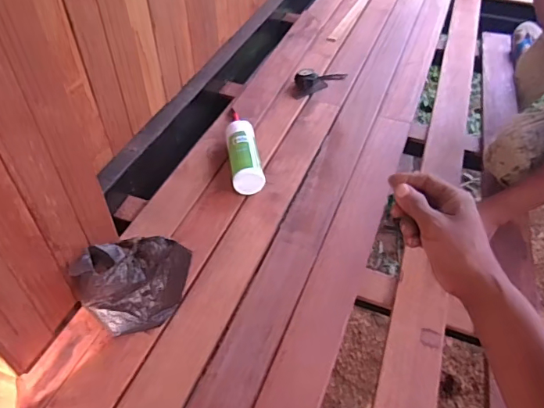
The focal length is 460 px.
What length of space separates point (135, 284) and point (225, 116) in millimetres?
568

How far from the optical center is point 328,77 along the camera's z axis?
1.30 meters

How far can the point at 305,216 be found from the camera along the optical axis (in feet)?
3.02

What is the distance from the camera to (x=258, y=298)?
2.611 ft

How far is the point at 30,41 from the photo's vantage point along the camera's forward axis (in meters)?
0.55

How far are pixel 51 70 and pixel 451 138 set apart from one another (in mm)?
864

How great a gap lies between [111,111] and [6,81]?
0.29 meters

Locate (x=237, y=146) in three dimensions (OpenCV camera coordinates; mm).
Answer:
(-75, -124, 995)

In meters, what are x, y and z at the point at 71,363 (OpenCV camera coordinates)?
(-0.312, 0.248, 0.719)

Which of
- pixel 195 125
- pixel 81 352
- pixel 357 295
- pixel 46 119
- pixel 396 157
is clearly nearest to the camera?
pixel 46 119

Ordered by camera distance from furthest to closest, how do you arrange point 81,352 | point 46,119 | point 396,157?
1. point 396,157
2. point 81,352
3. point 46,119

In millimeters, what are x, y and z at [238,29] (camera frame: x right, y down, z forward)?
(-91, -468, 1240)

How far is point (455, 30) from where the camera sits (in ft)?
4.96

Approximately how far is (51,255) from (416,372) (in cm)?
57.6

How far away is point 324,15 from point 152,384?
1.29m

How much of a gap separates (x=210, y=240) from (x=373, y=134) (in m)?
0.49

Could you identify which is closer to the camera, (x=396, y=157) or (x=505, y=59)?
(x=396, y=157)

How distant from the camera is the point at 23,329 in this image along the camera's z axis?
2.210 ft

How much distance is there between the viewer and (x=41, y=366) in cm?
71.1

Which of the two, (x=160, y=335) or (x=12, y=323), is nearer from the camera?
(x=12, y=323)

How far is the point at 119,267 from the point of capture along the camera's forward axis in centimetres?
69.0

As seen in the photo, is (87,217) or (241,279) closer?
(87,217)

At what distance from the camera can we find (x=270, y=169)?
102.3 cm
